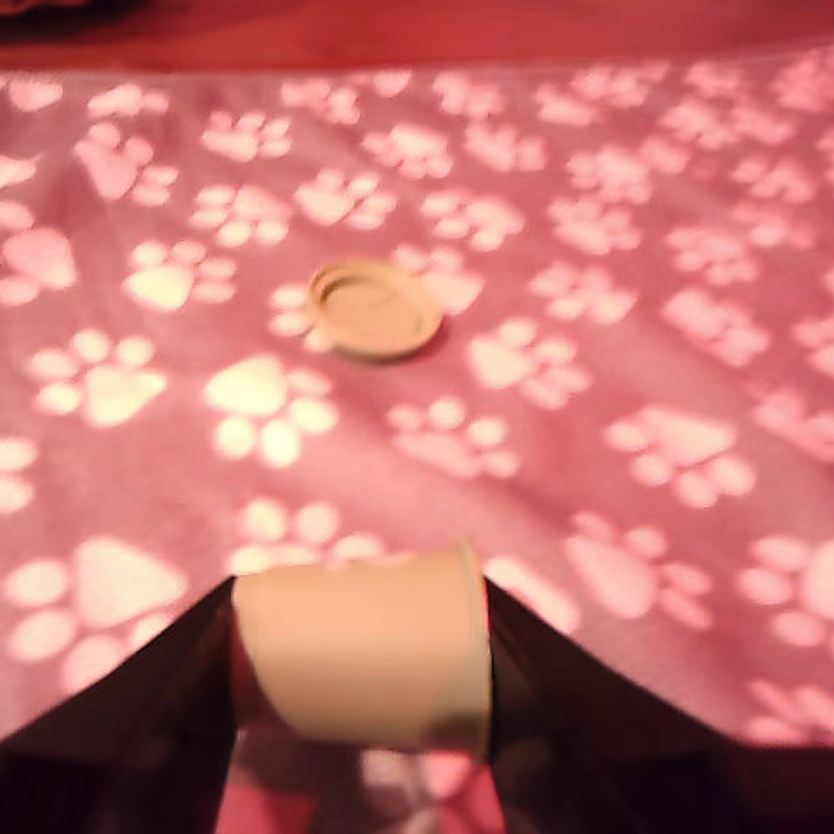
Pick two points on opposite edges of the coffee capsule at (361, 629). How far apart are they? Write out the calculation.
Actual size ≈ 2.7 cm
Edges: (360, 562), (363, 748)
Size in the image = sqrt((363 - 360)^2 + (748 - 562)^2) = 186 px
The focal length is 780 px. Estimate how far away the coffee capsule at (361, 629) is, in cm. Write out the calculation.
Distance = focal length * actual size / size in the image = 780 * 2.7 / 186 = 11.3 cm
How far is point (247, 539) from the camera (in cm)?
16.3
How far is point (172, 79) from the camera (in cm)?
30.0
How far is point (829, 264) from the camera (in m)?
0.28
